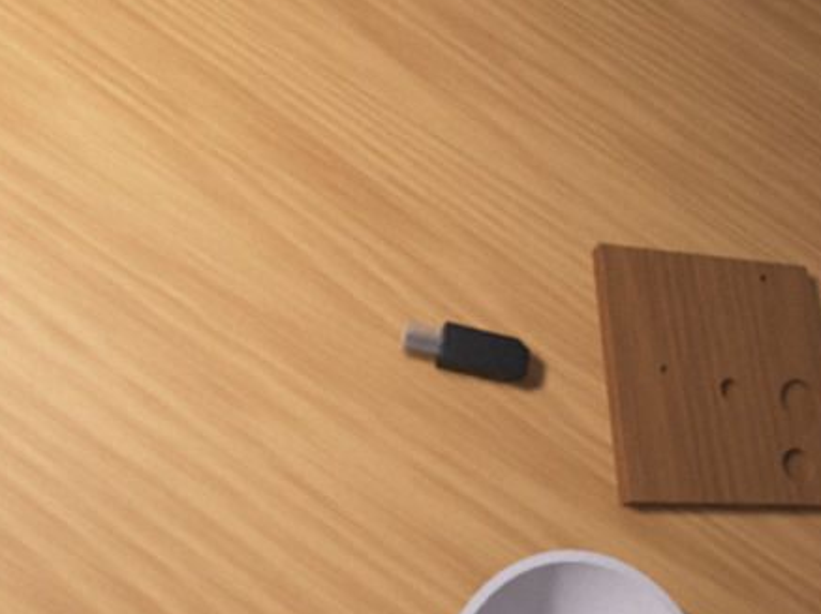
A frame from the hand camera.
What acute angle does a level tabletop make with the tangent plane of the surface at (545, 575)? 55°
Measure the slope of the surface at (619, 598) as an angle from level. 53°
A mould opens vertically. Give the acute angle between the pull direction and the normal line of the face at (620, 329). 0°
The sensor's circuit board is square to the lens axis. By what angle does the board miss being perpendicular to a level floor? 62°
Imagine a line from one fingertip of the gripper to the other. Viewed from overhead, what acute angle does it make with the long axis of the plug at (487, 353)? 7°
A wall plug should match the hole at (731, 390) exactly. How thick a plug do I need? 0.01 m
